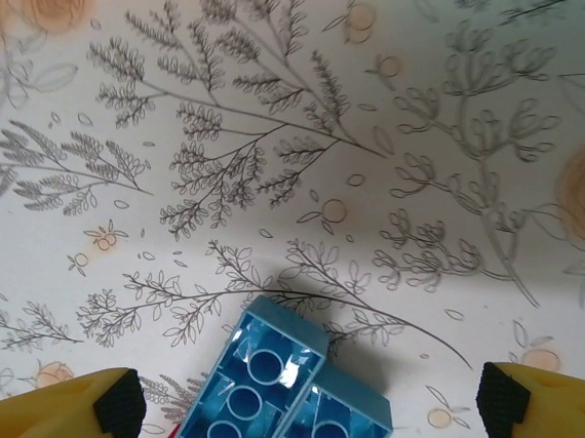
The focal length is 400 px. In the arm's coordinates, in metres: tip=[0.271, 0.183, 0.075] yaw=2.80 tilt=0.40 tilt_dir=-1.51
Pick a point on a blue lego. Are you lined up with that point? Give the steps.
Blue lego: at (336, 434)
Going straight down, the gripper lands at: (334, 311)
Gap right in the image: about 0.001 m
Gap up in the image: about -0.041 m
Image right, in the arm's axes = (cos(yaw), sin(yaw)) = (cos(2.80), sin(2.80)) = (-0.942, 0.335)
Image up, in the arm's axes = (-sin(yaw), cos(yaw)) = (-0.335, -0.942)
Move = gap right * image right + gap up * image up = 0.001 * (-0.942, 0.335) + (-0.041) * (-0.335, -0.942) = (0.013, 0.039) m
New position = tip + move = (0.271, 0.183) + (0.013, 0.039) = (0.284, 0.222) m
Length of the move = sqrt(0.013^2 + 0.039^2) = 0.041 m
Lined up (within 0.02 m)? 0.041 >= 0.02, so no
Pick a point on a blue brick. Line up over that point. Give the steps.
Blue brick: at (269, 362)
Going straight down, the gripper lands at: (334, 311)
Gap right in the image: about -0.022 m
Gap up in the image: about -0.014 m
Image right, in the arm's axes = (cos(yaw), sin(yaw)) = (cos(2.80), sin(2.80)) = (-0.942, 0.335)
Image up, in the arm's axes = (-sin(yaw), cos(yaw)) = (-0.335, -0.942)
Move = gap right * image right + gap up * image up = -0.022 * (-0.942, 0.335) + (-0.014) * (-0.335, -0.942) = (0.025, 0.006) m
New position = tip + move = (0.271, 0.183) + (0.025, 0.006) = (0.296, 0.189) m
Length of the move = sqrt(0.025^2 + 0.006^2) = 0.026 m
Lined up to begin with (within 0.02 m)? 0.026 >= 0.02, so no
